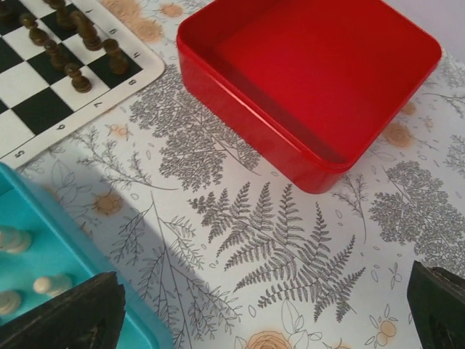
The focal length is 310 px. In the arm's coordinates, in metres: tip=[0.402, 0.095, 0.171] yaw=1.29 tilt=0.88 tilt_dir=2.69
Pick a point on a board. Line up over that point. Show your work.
Board: at (22, 108)
Going straight down, the gripper lands at: (235, 304)
Gap right in the image ≈ -0.194 m
Gap up in the image ≈ 0.156 m
Image right, in the arm's axes = (cos(yaw), sin(yaw)) = (cos(1.29), sin(1.29)) = (0.277, 0.961)
Image up, in the arm's axes = (-sin(yaw), cos(yaw)) = (-0.961, 0.277)
Move = gap right × image right + gap up × image up = -0.194 × (0.277, 0.961) + 0.156 × (-0.961, 0.277) = (-0.204, -0.143) m
Goal = tip + move = (0.402, 0.095) + (-0.204, -0.143) = (0.198, -0.048) m
Length of the move = √((-0.204)² + (-0.143)²) = 0.249 m
Lined up to begin with (within 0.02 m)? 0.249 ≥ 0.02, so no
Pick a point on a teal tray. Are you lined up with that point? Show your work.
Teal tray: at (1, 199)
Going straight down, the gripper lands at: (235, 304)
Gap right in the image ≈ -0.185 m
Gap up in the image ≈ 0.072 m
Image right, in the arm's axes = (cos(yaw), sin(yaw)) = (cos(1.29), sin(1.29)) = (0.277, 0.961)
Image up, in the arm's axes = (-sin(yaw), cos(yaw)) = (-0.961, 0.277)
Move = gap right × image right + gap up × image up = -0.185 × (0.277, 0.961) + 0.072 × (-0.961, 0.277) = (-0.120, -0.158) m
Goal = tip + move = (0.402, 0.095) + (-0.120, -0.158) = (0.282, -0.063) m
Length of the move = √((-0.120)² + (-0.158)²) = 0.198 m
Lined up (within 0.02 m)? 0.198 ≥ 0.02, so no
